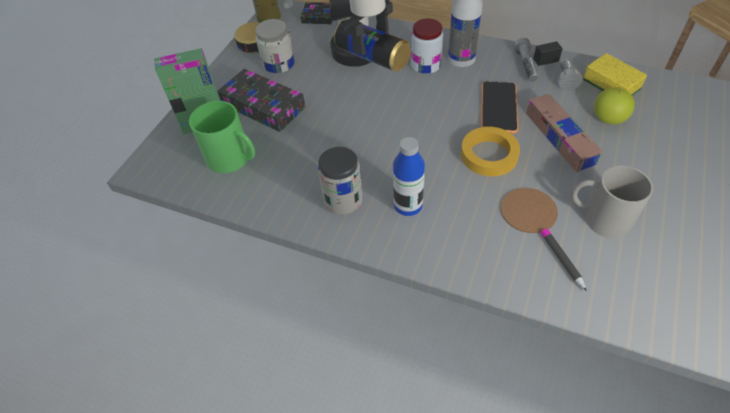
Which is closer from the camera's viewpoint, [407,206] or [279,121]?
[407,206]

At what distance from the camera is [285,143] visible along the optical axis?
3.719ft

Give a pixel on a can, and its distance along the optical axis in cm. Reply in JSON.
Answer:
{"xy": [377, 47], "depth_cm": 89.1}

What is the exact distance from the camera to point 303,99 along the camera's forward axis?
117.5cm

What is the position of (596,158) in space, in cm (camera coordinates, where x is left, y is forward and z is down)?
(-44.3, 103.4, -9.1)

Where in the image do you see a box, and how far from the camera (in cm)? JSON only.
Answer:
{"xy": [186, 83], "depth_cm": 107.2}

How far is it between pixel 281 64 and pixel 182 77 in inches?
10.31

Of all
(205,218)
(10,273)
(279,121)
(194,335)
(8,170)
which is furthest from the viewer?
(8,170)

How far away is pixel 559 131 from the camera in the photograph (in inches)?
41.62

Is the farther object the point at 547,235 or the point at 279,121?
the point at 279,121

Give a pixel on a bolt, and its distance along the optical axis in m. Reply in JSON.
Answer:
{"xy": [526, 58], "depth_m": 1.218}

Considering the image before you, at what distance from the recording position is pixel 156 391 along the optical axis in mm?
1675

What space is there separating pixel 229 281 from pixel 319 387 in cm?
50.7

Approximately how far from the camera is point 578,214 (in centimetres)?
98.4

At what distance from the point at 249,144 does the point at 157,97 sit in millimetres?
1708

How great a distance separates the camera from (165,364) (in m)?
1.73

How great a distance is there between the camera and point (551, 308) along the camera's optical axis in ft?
2.87

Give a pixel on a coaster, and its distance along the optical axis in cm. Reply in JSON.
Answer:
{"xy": [528, 210], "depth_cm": 99.1}

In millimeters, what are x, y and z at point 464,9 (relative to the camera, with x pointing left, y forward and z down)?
(-209, 1139, -413)

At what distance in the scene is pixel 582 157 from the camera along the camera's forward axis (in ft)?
3.32

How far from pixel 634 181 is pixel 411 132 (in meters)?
0.43
